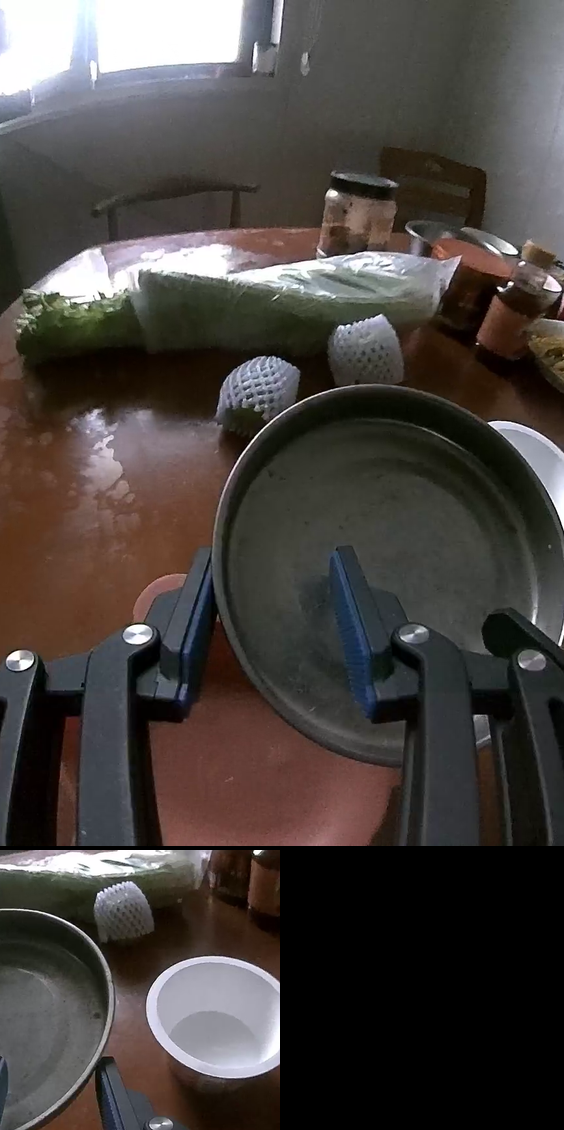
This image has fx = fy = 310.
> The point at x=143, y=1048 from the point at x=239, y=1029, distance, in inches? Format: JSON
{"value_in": 3.3}
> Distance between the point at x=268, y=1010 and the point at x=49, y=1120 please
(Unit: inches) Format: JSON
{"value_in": 7.4}
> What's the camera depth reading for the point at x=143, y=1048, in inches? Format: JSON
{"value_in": 10.0}
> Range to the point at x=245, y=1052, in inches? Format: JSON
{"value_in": 9.6}
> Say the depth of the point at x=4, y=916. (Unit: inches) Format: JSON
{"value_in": 6.6}
